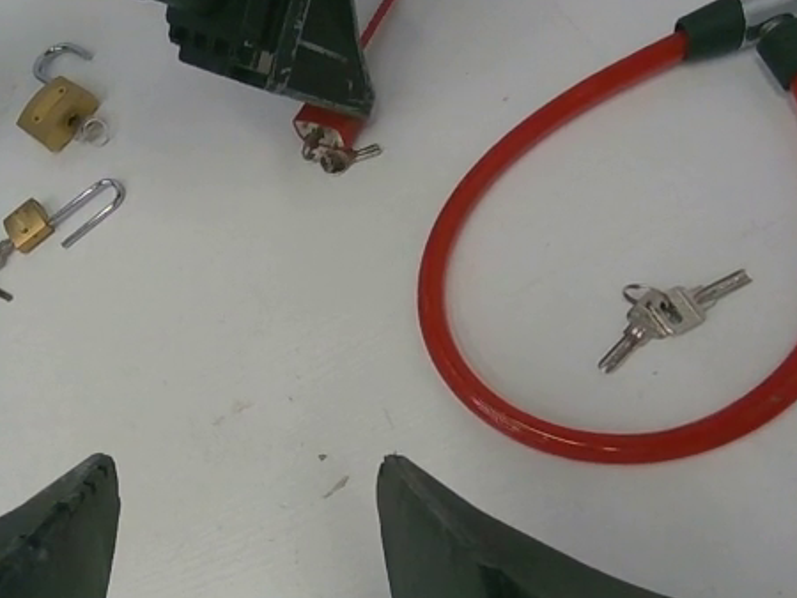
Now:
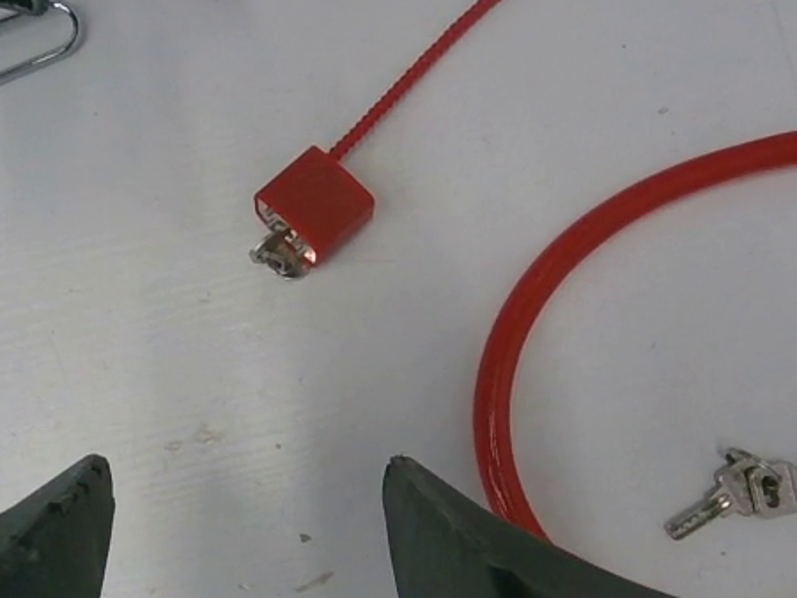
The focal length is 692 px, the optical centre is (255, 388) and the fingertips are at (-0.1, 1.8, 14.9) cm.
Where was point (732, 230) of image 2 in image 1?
[579, 152]
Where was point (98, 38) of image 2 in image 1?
[132, 192]
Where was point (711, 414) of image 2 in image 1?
[607, 275]
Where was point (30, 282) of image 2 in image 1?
[111, 345]
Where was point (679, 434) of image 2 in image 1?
[586, 297]
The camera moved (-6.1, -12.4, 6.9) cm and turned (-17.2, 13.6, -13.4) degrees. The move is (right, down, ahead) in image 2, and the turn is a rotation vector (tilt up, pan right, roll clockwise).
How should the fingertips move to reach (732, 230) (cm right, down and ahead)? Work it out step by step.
In image 1: (579, 152)
Lens distortion: small
Without the rotation = (579, 152) rotated by (17.2, -13.6, 13.4) degrees = (497, -4)
Parallax in x = 497 - 732 = -235 px
Pixels from centre = 497 - 255 = 242 px
Depth = (focal length * move right - pixels from centre * move ahead) / parallax = (692 * (-6.1) - 242 * 6.9) / (-235) = (-4221.2 - 1669.8) / (-235) = -5891 / (-235) = 25.1 cm
Right of the camera: about 17.5 cm
Down from the camera: about -5.8 cm
Offset = (right, down, depth) - fingertips = (17.5, -5.8, 25.1) - (-0.1, 1.8, 14.9) = (17.6, -7.6, 10.2) cm
Is that point where the fingertips would close? no
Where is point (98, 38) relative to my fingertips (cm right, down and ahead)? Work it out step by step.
In image 1: (132, 192)
Lens distortion: small
Without the rotation = (132, 192) rotated by (17.2, -13.6, 13.4) degrees = (7, -139)
Parallax in y = -139 - 38 = -177 px
Pixels from centre = -139 - 388 = -527 px
Depth = (focal length * move down - pixels from centre * move ahead) / parallax = (692 * (-12.4) - (-527) * 6.9) / (-177) = (-8580.8 - (-3636.3)) / (-177) = -4944.5 / (-177) = 27.9 cm
Right of the camera: about -6.4 cm
Down from the camera: about -14.3 cm
Offset = (right, down, depth) - fingertips = (-6.4, -14.3, 27.9) - (-0.1, 1.8, 14.9) = (-6.3, -16.1, 13.0) cm
Is that point where the fingertips would close? no
